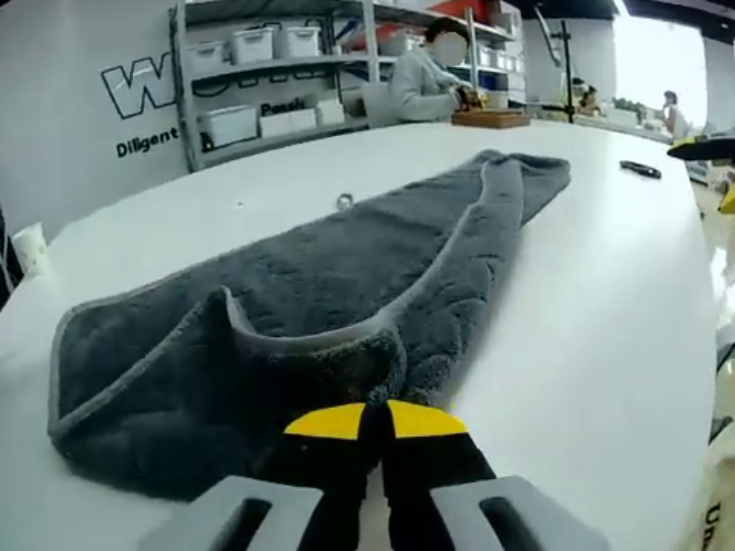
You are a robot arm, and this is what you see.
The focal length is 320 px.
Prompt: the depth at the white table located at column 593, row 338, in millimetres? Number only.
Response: 165

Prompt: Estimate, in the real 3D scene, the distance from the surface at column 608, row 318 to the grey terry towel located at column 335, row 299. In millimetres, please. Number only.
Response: 193

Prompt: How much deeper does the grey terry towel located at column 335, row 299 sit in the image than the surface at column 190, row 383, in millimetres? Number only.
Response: 66

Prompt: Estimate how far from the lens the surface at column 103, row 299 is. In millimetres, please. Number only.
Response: 250

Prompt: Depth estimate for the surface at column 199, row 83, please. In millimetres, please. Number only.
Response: 1887

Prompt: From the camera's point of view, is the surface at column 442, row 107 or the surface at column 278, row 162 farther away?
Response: surface at column 442, row 107

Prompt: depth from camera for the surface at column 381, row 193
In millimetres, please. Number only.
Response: 434

